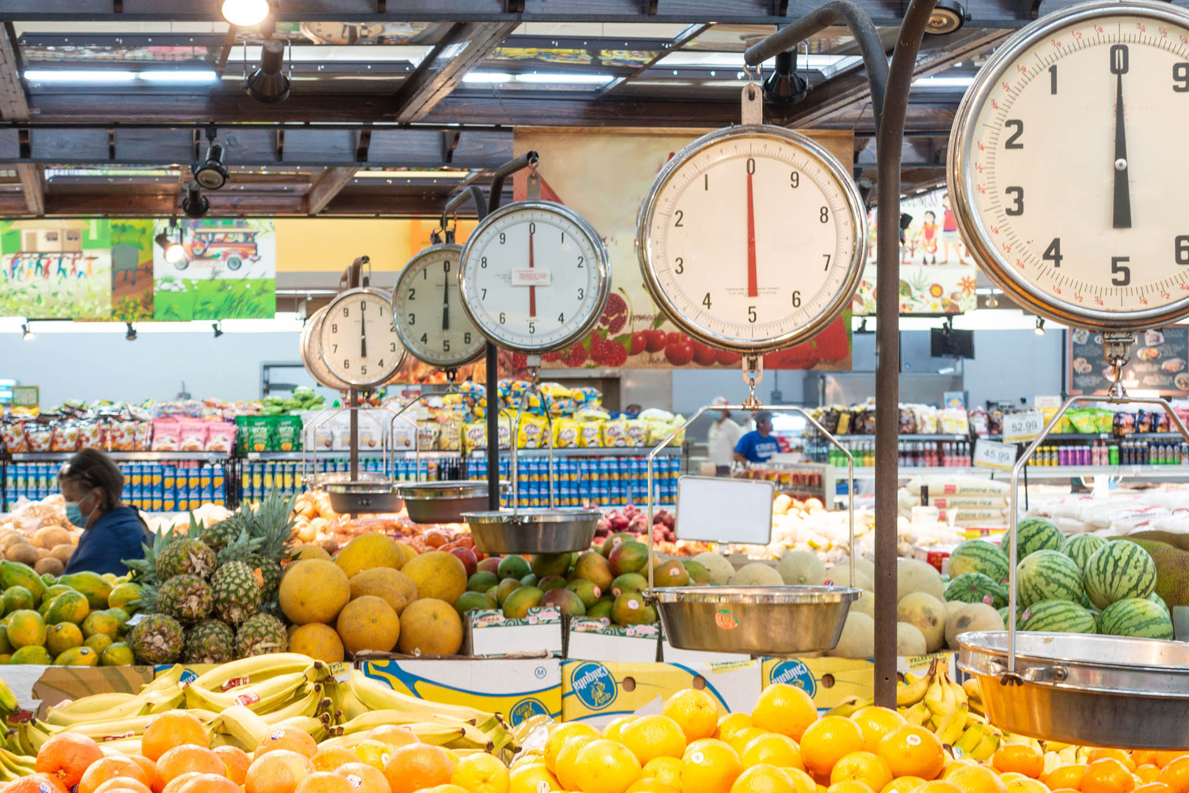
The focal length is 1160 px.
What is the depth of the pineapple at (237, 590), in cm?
331.4
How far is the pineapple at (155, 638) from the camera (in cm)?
320.1
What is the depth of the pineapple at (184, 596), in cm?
328.3
